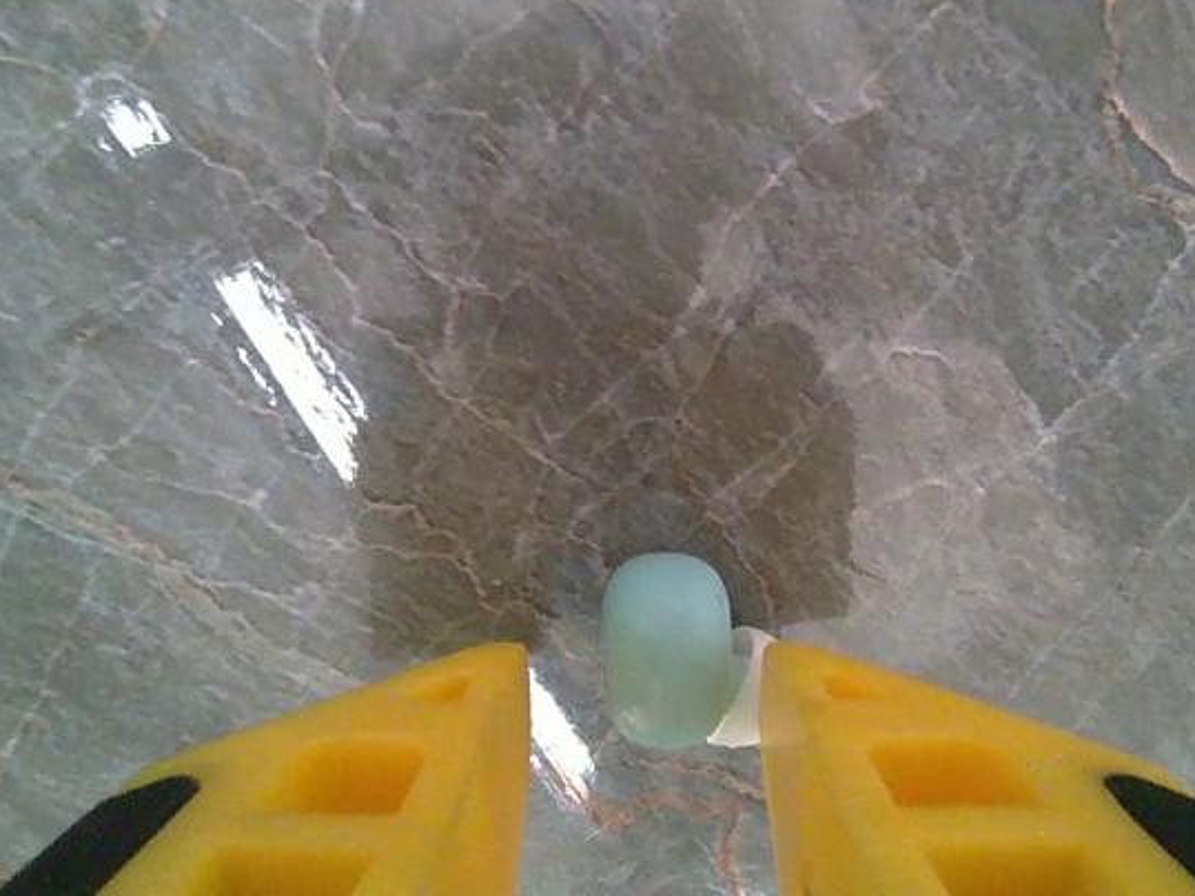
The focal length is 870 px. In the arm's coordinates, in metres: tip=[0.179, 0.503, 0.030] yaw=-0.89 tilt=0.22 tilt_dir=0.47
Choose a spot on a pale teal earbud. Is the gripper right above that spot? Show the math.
Pale teal earbud: at (666, 644)
Going straight down, the gripper lands at: (648, 682)
Gap right in the image ≈ 0.002 m
Gap up in the image ≈ 0.006 m
Image right, in the arm's axes = (cos(yaw), sin(yaw)) = (cos(-0.89), sin(-0.89)) = (0.629, -0.777)
Image up, in the arm's axes = (-sin(yaw), cos(yaw)) = (0.777, 0.629)
Move = gap right * image right + gap up * image up = 0.002 * (0.629, -0.777) + 0.006 * (0.777, 0.629) = (0.006, 0.002) m
Goal = tip + move = (0.179, 0.503) + (0.006, 0.002) = (0.185, 0.505) m
Distance to move = sqrt(0.006^2 + 0.002^2) = 0.006 m
Lined up (within 0.02 m)? 0.006 < 0.02, so yes
